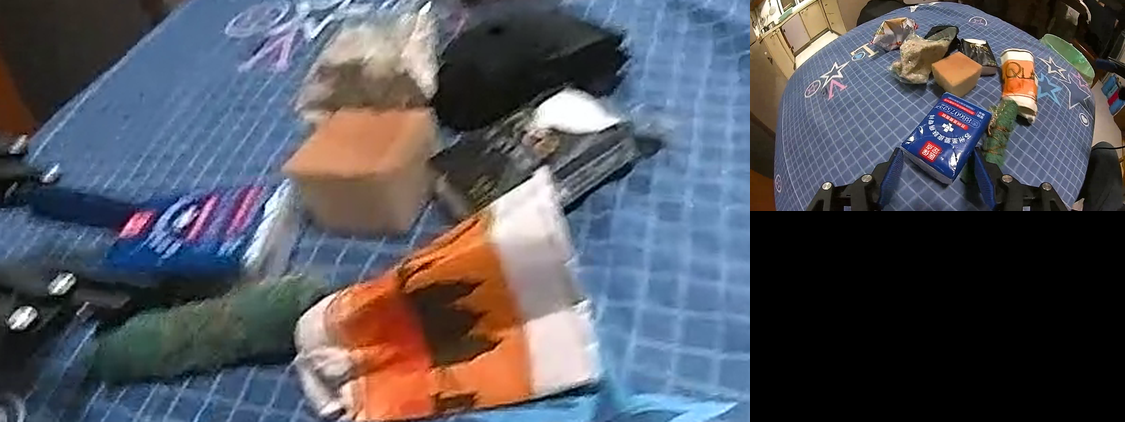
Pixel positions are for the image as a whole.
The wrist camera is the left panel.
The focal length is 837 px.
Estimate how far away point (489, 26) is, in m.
0.346
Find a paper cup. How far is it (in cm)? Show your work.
Position in the image: (459, 312)
Edges: (296, 351), (574, 278)
Span in the image = sqrt((574 - 296)**2 + (351 - 278)**2) = 287 px
True span ~ 8.8 cm
Distance = focal length * true span / span in the image = 837 * 8.8 / 287 = 25.7 cm
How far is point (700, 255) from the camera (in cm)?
26.7
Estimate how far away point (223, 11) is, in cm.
55.0
